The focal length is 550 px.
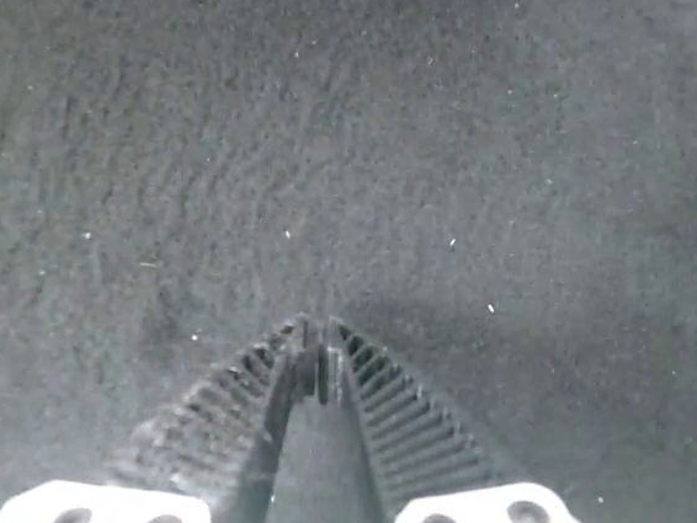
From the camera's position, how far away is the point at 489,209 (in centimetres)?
14.6

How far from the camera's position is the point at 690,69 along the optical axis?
147 millimetres

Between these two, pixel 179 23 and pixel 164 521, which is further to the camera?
pixel 179 23

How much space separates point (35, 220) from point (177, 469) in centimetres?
9.2

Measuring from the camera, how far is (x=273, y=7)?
149 mm

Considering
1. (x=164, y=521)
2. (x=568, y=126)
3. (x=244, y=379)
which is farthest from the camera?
(x=568, y=126)

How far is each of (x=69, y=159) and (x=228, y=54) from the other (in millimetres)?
50

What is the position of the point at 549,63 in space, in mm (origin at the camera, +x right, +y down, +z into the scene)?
(54, -53, 148)

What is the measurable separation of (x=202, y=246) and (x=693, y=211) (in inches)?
5.15

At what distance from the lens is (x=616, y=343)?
0.475ft

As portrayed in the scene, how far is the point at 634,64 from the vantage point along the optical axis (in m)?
0.147

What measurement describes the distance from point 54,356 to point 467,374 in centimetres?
10.6

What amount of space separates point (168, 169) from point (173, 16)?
0.135 feet

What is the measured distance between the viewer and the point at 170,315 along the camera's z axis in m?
0.146

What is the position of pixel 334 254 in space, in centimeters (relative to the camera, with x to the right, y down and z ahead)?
(-0.4, -0.2, 14.7)

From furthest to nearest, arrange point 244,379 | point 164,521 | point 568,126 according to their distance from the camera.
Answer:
point 568,126, point 244,379, point 164,521

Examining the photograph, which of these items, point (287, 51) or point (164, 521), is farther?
point (287, 51)

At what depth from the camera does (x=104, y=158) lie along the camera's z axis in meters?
0.149

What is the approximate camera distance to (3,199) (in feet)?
0.485

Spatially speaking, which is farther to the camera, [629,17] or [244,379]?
[629,17]

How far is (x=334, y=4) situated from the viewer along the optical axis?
0.149m

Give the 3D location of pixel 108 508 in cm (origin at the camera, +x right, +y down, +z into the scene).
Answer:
(-3.2, 3.3, 7.7)

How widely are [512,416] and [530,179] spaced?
6.3cm
